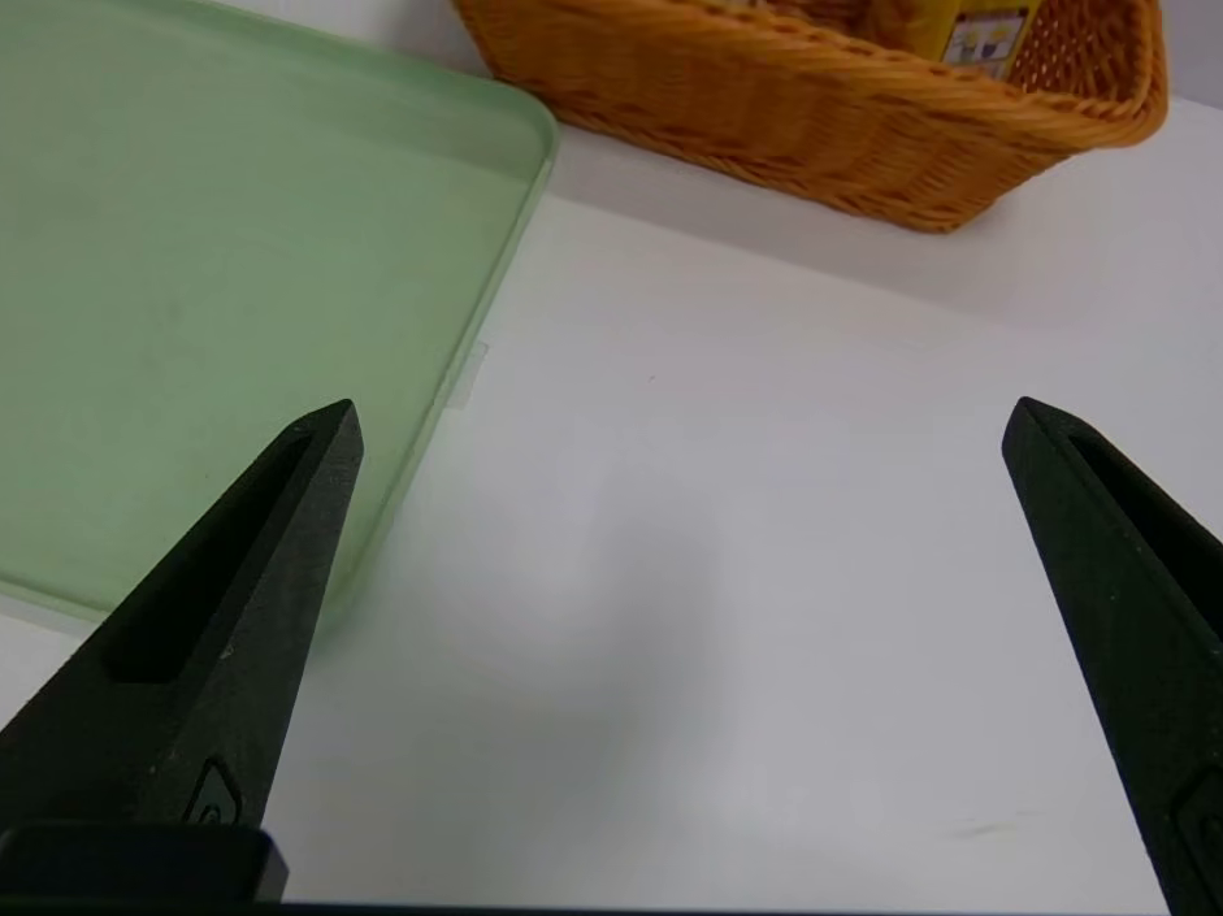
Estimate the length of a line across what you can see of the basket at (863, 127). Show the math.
Real size ≈ 23.7 cm
Edge pixels: (554, 111), (1165, 111)
Apparent size = 1165 - 554 = 611 px
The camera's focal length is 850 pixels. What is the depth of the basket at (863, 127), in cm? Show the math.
Depth = focal length · real size / apparent size = 850 · 23.7 / 611 = 33.0 cm
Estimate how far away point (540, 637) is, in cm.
26.0
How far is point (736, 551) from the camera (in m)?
0.28
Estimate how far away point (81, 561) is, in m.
0.25
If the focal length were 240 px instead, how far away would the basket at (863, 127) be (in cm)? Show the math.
Depth = focal length · real size / apparent size = 240 · 23.7 / 611 = 9.3 cm
